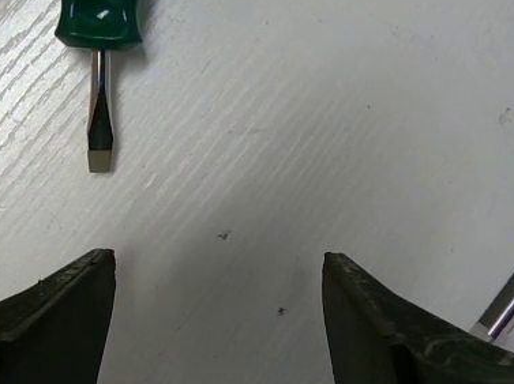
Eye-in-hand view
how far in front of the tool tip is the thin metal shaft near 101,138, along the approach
That'd be 3.9 cm.
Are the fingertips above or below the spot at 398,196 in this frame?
In the frame, the fingertips are below the spot at 398,196.
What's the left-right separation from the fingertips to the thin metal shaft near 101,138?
Around 3.6 cm left.
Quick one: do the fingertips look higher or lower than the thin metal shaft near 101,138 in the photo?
In the photo, the fingertips appear lower than the thin metal shaft near 101,138.
